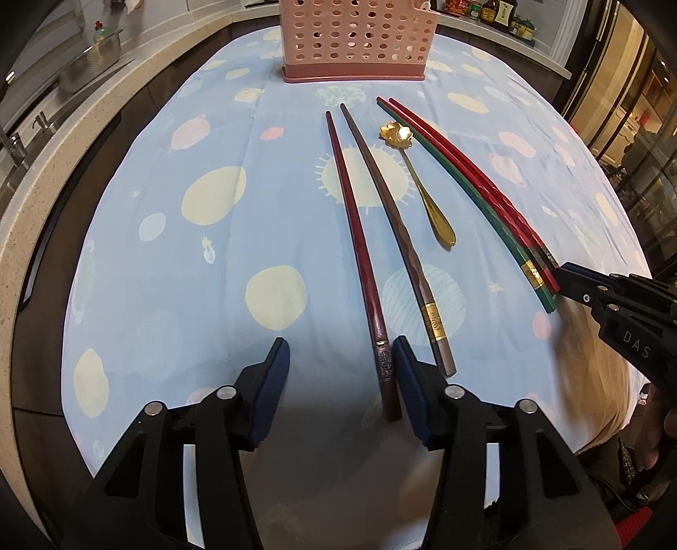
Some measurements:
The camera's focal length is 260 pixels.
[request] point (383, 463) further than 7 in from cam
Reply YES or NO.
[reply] NO
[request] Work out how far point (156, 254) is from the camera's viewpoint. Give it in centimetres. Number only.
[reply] 14.0
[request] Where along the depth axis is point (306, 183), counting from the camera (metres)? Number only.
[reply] 0.165
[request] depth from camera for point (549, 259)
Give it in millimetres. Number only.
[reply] 145
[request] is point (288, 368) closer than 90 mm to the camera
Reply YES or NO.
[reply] NO
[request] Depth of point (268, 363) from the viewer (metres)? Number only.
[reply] 0.096
